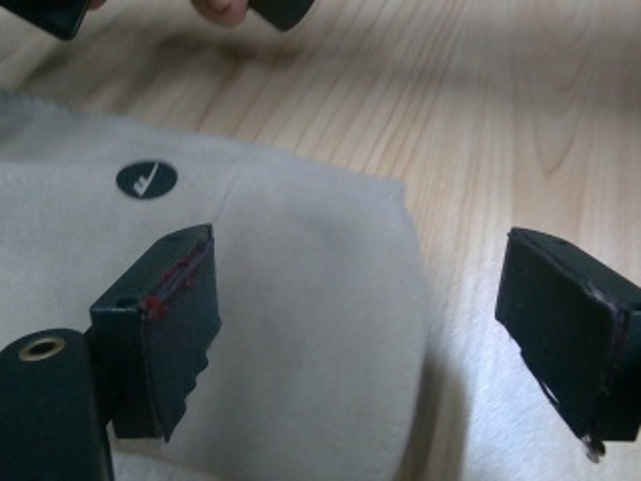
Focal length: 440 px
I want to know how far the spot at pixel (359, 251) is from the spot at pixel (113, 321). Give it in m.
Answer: 0.077 meters.
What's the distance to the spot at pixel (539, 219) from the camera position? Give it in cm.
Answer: 14.5 centimeters.
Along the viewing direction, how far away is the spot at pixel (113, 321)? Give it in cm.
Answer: 6.0 centimeters.
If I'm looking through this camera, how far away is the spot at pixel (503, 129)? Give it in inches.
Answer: 6.5 inches.
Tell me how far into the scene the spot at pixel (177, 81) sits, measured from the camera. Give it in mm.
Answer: 177 millimeters.
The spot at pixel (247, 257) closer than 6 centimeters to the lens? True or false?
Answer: False.
